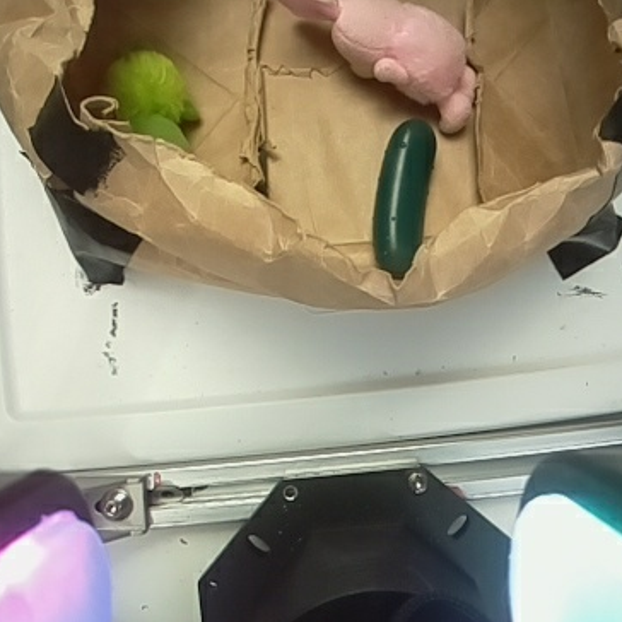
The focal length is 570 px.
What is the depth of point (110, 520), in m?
0.275
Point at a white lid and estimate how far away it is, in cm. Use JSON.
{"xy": [332, 361], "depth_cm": 28.0}
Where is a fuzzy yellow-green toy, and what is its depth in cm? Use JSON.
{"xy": [149, 91], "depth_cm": 25.9}
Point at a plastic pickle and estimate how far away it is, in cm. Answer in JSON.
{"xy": [405, 197], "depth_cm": 26.3}
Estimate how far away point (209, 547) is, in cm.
27.7
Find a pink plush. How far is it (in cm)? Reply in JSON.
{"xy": [397, 40], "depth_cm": 24.9}
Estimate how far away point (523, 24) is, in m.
0.284
